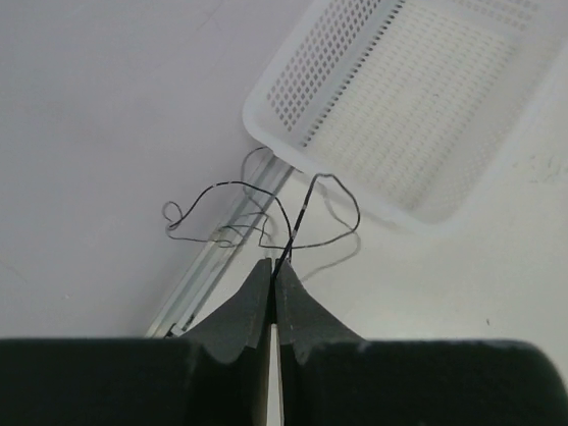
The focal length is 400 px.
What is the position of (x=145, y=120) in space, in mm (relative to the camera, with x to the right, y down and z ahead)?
(-118, -78, 339)

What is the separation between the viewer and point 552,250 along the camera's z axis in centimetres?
46.2

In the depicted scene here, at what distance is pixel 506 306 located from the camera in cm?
45.5

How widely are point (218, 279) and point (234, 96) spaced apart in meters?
0.233

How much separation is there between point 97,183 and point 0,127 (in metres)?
0.099

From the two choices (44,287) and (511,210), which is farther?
(511,210)

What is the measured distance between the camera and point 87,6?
0.243 metres

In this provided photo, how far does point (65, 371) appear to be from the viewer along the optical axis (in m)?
0.032

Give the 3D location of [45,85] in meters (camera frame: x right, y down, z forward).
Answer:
(-0.148, -0.080, 0.246)

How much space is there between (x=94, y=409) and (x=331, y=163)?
510 mm

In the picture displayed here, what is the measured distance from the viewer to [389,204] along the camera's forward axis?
0.409 m

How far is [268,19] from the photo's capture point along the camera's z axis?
41.6 cm

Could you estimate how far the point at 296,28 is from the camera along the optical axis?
466mm

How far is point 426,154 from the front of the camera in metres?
0.508

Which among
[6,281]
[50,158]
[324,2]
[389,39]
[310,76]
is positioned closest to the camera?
[50,158]

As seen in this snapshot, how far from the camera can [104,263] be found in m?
0.395

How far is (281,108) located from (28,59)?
306 mm

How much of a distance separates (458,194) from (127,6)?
1.131ft

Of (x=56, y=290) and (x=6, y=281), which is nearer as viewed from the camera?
(x=6, y=281)

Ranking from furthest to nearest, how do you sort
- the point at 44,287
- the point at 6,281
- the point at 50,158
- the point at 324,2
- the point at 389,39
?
the point at 389,39
the point at 324,2
the point at 44,287
the point at 6,281
the point at 50,158

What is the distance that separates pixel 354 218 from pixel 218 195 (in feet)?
0.586

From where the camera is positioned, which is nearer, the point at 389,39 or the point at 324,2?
the point at 324,2

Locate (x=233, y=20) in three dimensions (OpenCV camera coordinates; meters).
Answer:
(-0.047, -0.177, 0.370)
